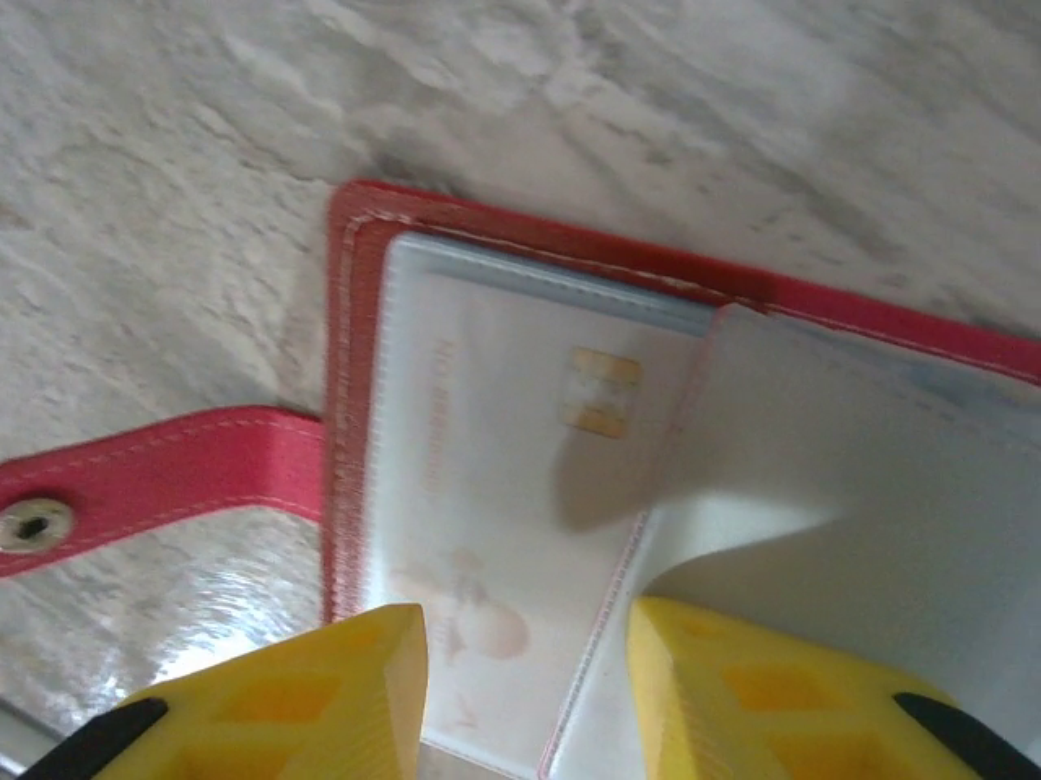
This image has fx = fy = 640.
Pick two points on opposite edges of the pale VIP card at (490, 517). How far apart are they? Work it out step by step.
Actual size ≈ 4.0 cm
Edges: (369, 477), (616, 560)
Size in the image = √((616 - 369)² + (560 - 477)²) = 261 px
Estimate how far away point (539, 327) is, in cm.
8.1
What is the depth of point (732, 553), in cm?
8.5
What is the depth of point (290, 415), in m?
0.11
